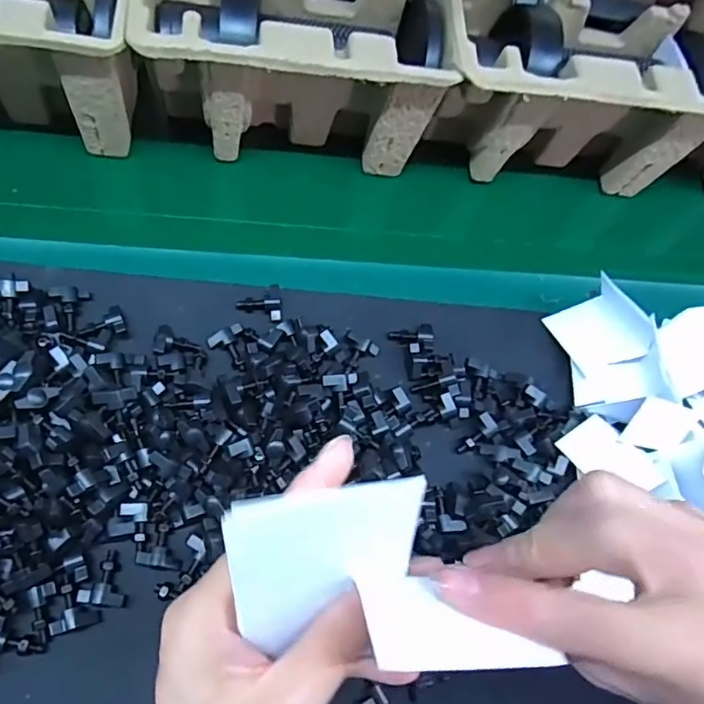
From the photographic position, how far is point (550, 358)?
1.419 feet

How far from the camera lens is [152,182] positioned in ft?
1.550

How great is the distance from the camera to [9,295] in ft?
1.105

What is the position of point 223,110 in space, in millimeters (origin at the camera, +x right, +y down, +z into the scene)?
(-97, -177, 411)

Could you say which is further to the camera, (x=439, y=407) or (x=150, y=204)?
(x=150, y=204)

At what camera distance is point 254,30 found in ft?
1.276

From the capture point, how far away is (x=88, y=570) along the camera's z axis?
0.290 meters

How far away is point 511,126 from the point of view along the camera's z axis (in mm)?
449

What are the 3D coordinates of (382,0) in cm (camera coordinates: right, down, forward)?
(1.9, -26.1, 43.9)

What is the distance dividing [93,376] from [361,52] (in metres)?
0.278

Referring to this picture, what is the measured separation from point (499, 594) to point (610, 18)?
0.493 meters

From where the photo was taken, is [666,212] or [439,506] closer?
[439,506]

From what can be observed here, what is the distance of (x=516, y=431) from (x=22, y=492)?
0.319m

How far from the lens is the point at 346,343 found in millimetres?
396

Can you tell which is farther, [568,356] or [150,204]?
[150,204]

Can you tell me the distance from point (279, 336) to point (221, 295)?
0.058 m

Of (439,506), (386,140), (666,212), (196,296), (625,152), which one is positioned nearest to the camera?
(439,506)

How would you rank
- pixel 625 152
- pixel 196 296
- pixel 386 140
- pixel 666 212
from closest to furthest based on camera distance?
1. pixel 196 296
2. pixel 386 140
3. pixel 625 152
4. pixel 666 212

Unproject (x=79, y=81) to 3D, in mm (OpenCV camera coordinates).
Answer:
(-189, -186, 373)

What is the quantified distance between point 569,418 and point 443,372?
9.4cm

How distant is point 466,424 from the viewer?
38.9cm

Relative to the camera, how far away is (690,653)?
0.160m

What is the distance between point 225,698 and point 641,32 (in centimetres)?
55.4
